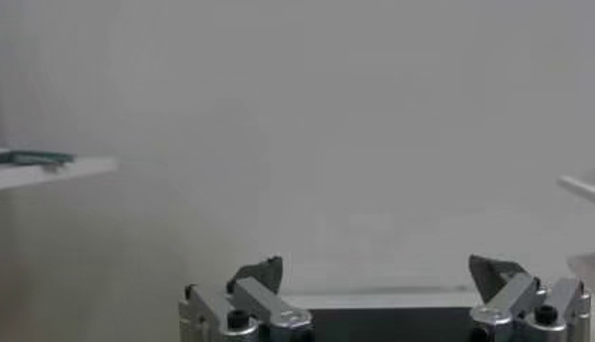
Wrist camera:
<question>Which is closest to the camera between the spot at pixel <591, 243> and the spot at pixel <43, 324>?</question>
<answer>The spot at pixel <591, 243>, it seems.</answer>
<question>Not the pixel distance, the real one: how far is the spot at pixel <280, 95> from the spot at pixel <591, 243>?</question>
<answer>Around 0.479 m, point to point.</answer>
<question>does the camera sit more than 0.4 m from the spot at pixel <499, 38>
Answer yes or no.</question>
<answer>yes</answer>
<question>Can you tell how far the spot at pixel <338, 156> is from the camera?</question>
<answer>Roughly 0.653 m.</answer>
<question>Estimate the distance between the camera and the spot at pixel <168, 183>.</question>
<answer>0.701 m or so.</answer>
